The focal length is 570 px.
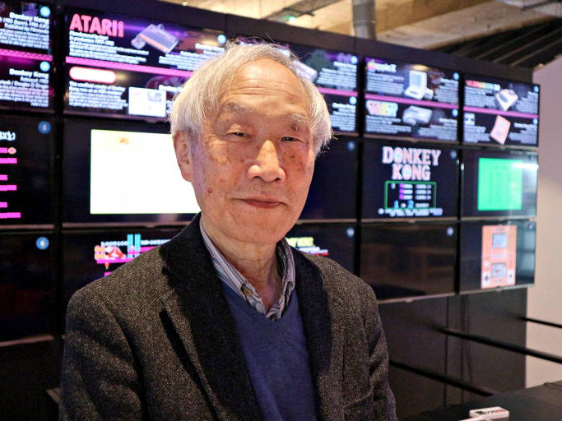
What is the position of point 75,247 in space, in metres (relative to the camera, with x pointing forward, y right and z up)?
(2.67, -0.97, -0.18)

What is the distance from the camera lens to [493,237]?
426cm

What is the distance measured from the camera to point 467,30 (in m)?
7.40

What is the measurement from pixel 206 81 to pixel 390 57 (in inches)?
108

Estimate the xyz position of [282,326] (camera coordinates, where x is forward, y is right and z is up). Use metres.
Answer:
(1.26, 0.00, -0.26)

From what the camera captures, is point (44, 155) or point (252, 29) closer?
point (44, 155)

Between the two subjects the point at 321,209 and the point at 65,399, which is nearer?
the point at 65,399

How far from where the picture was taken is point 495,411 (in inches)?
90.1

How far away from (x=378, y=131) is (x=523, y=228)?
1646 mm

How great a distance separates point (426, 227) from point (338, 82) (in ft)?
3.90

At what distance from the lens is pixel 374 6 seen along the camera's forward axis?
5.67 m

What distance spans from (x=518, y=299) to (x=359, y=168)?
193 cm

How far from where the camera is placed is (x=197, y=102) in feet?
4.04

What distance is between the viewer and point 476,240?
4.16 meters

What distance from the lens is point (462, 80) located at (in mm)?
4014

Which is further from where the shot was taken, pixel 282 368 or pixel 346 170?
pixel 346 170

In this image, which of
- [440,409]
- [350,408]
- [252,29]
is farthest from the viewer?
[252,29]

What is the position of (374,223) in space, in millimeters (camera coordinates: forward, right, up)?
(3640, 601, -82)

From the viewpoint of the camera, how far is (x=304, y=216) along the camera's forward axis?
333cm

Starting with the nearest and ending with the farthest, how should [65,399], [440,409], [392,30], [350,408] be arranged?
[65,399], [350,408], [440,409], [392,30]

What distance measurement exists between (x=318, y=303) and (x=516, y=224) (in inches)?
138

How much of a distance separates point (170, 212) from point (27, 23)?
1086 mm

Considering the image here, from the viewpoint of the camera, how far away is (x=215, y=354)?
44.0 inches
